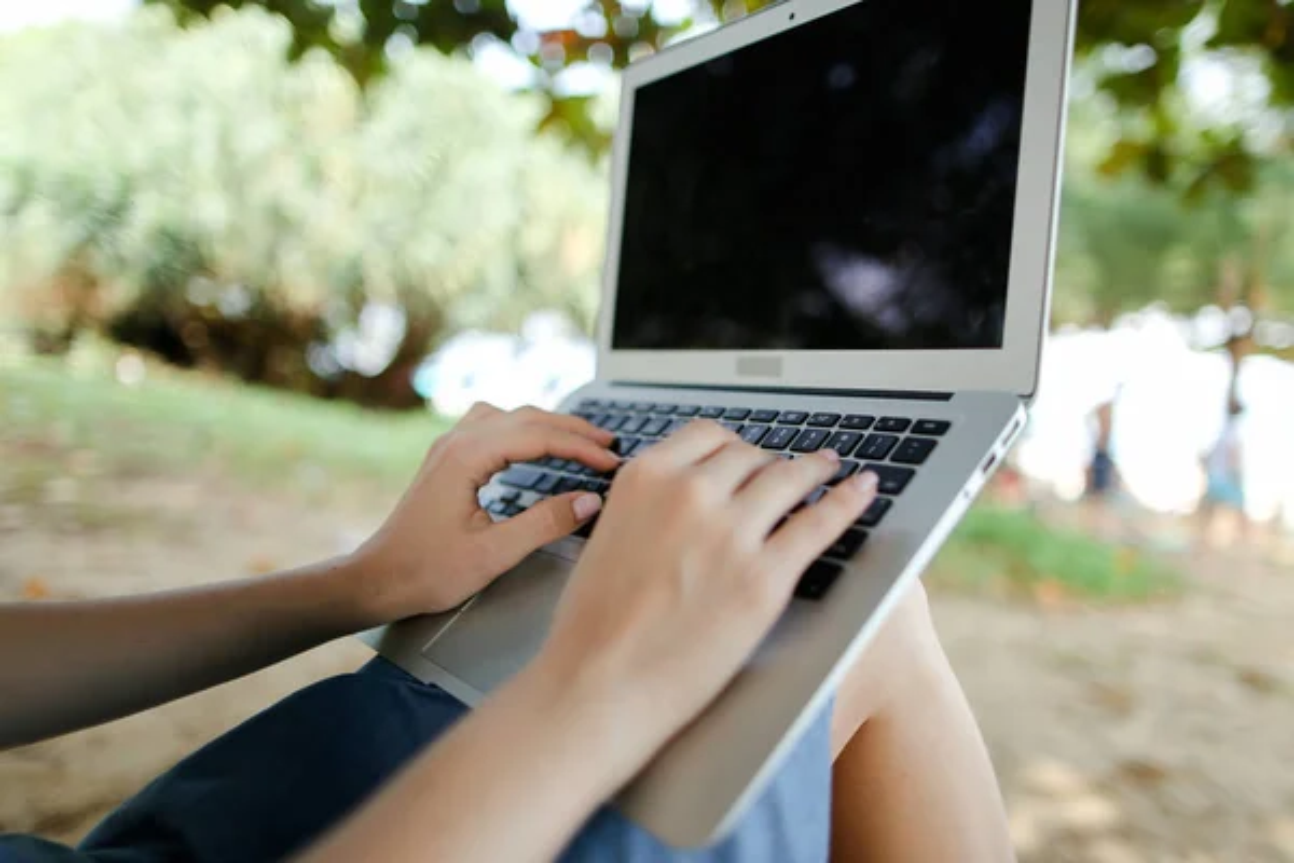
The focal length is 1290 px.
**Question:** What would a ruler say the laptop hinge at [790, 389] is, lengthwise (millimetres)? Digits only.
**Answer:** 213

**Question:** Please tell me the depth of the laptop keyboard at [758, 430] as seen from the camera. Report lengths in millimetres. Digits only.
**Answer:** 787

